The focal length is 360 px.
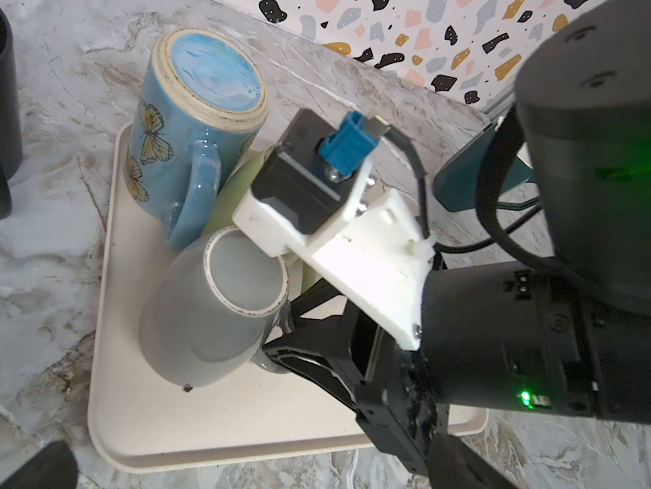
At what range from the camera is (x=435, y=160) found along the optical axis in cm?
62.6

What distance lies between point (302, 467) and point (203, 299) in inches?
6.58

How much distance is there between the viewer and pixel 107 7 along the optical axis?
0.351m

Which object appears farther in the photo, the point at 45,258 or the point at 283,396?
the point at 283,396

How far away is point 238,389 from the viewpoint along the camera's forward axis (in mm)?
259

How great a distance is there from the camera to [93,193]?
256 mm

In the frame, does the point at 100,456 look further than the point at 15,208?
No

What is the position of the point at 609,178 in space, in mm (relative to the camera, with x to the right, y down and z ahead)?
(60, -13, 93)

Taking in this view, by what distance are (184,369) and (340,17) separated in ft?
1.912

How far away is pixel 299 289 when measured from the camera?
219 mm

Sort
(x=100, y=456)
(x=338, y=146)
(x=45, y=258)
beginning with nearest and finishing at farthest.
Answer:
(x=338, y=146)
(x=100, y=456)
(x=45, y=258)

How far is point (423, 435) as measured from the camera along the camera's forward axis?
0.158 m

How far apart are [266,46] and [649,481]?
2.411ft

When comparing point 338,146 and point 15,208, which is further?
point 15,208

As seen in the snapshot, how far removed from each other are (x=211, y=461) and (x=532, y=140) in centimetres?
23.0

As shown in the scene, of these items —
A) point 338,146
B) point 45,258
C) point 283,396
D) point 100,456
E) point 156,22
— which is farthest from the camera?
point 156,22

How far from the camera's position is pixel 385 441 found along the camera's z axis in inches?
6.18

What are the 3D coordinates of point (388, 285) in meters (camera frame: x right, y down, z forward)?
(0.023, 0.015, 0.149)

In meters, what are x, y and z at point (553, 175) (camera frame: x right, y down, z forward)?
(0.055, -0.016, 0.103)

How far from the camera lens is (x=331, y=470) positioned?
11.10 inches

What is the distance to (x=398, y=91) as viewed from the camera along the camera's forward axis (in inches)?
26.22

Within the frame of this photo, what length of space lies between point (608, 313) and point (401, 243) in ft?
0.211

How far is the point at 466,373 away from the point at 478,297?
28 mm
